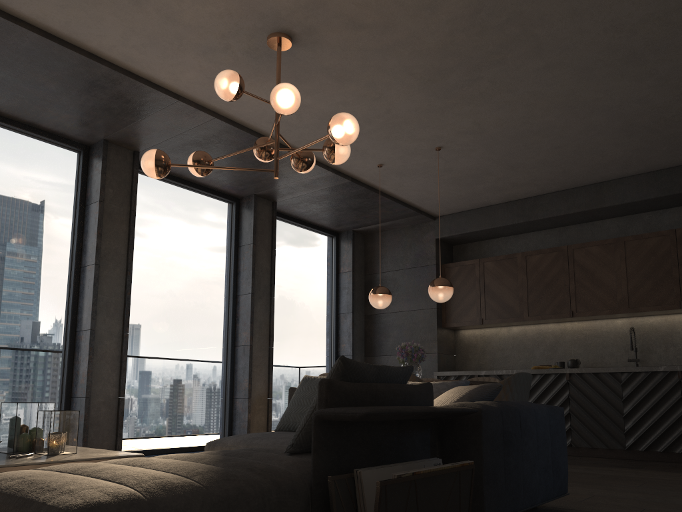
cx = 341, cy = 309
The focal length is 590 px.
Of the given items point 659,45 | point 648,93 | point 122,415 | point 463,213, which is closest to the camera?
point 659,45

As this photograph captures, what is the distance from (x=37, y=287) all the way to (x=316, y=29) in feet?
10.8

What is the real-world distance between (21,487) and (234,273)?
5.34 meters

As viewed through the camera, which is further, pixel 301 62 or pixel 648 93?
pixel 648 93

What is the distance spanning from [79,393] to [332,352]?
12.5ft

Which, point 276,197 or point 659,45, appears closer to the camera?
point 659,45

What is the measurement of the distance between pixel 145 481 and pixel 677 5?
161 inches

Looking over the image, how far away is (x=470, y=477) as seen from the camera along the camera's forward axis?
2.36m

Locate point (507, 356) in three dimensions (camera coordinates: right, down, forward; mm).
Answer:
(2158, 602, 7639)

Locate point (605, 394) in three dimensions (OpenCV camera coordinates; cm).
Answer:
(283, 90, 631)

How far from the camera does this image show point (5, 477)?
1880mm

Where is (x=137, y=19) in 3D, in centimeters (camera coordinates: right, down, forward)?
(-133, -190, 385)

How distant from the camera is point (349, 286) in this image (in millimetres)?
8375

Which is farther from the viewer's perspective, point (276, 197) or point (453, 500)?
point (276, 197)

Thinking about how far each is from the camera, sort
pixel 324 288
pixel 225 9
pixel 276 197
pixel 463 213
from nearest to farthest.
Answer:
pixel 225 9
pixel 276 197
pixel 463 213
pixel 324 288

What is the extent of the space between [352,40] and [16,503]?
3.55m

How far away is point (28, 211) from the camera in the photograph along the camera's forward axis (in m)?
5.22

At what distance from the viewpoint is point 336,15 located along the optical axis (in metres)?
3.80

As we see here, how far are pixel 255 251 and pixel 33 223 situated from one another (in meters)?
2.42

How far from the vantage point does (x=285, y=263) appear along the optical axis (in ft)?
25.4

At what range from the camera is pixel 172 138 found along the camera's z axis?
18.1 feet

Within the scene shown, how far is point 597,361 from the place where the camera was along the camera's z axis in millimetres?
6937

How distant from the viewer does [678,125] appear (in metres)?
5.29
